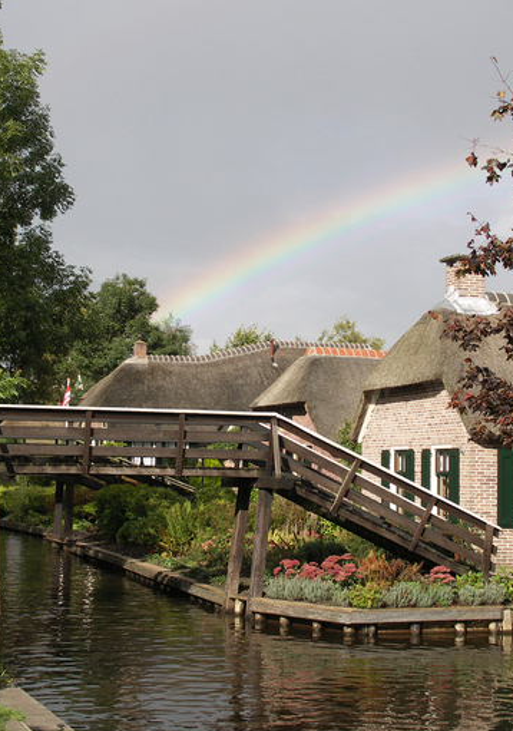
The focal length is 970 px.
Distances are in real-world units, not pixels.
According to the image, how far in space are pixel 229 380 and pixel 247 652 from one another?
29.0 m

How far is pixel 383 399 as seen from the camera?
80.2 ft

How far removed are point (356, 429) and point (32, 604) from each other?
1034 cm

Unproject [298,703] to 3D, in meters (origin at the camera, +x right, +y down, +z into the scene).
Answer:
(0.49, 3.89, 11.26)

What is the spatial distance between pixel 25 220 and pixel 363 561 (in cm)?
1593

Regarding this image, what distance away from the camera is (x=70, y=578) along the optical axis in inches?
906

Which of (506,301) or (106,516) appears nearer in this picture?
(506,301)

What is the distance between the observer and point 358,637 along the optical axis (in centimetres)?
1598

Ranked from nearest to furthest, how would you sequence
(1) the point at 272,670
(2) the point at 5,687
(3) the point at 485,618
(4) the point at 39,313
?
(2) the point at 5,687, (1) the point at 272,670, (3) the point at 485,618, (4) the point at 39,313

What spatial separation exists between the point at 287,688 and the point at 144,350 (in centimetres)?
3200

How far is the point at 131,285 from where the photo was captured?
6969cm

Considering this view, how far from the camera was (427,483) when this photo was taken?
21984 mm

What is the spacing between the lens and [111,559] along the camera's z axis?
84.7 feet

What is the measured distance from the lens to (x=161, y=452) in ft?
55.8

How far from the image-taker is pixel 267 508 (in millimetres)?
18046

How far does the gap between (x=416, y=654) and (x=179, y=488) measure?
17.6 meters

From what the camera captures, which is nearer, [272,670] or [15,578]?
[272,670]

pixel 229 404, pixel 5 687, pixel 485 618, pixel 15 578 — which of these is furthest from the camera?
pixel 229 404

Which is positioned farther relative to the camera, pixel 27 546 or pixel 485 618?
pixel 27 546

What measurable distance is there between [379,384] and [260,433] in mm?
6603

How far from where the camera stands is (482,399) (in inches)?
459

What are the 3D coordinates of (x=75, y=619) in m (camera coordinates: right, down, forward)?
(-3.18, 4.47, 17.14)

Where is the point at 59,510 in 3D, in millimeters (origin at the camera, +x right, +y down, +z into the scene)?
(-6379, 4709, 31570)
